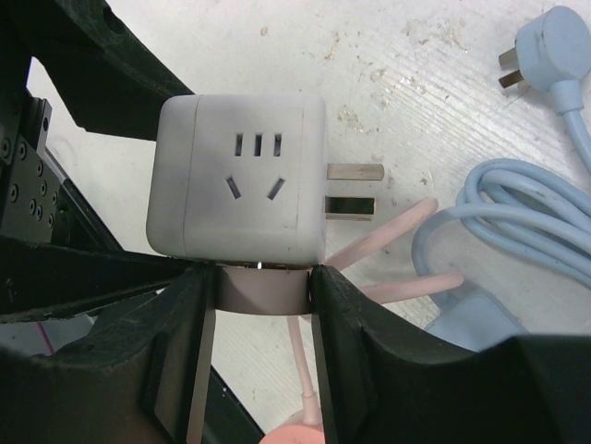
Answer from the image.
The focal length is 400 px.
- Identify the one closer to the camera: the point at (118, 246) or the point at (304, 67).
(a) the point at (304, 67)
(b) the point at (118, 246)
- (a) the point at (304, 67)
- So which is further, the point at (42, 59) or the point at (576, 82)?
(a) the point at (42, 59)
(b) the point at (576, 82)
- (b) the point at (576, 82)
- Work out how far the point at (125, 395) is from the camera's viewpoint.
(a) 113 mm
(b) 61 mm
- (b) 61 mm
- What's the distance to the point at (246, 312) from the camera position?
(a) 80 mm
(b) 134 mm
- (b) 134 mm
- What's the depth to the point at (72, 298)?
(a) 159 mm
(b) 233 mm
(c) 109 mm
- (c) 109 mm
